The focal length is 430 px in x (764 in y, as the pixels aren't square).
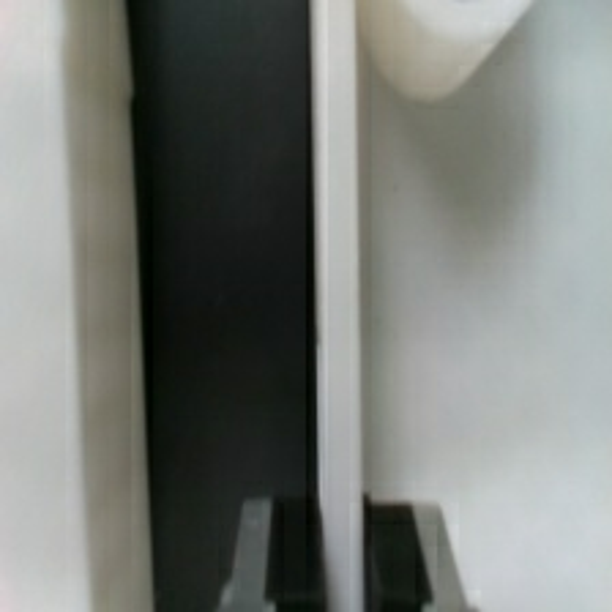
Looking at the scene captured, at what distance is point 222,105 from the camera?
4.30 inches

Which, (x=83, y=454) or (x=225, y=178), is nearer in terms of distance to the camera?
(x=83, y=454)

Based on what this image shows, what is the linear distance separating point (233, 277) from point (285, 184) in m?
0.019

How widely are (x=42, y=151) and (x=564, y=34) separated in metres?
0.120

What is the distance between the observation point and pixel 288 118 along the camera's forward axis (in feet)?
0.358

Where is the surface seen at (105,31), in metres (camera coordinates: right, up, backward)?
(-0.046, 0.034, -0.097)

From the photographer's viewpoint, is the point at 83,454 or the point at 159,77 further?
the point at 159,77

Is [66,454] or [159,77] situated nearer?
[66,454]

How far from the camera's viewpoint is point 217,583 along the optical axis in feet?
0.366

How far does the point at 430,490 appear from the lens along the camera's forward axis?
0.114 meters

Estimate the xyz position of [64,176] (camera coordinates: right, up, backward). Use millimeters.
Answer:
(-47, 13, -82)

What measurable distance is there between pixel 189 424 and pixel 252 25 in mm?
59

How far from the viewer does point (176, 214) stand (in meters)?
0.110

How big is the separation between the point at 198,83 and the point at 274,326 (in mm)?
40

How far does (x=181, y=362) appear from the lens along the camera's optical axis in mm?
111

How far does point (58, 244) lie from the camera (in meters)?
0.082

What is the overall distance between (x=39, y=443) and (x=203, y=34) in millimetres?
64

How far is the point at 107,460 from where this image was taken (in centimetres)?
9.2

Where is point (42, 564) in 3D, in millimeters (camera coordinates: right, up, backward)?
(-52, -29, -83)

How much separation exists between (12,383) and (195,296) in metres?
0.040

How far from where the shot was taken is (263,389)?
0.110m
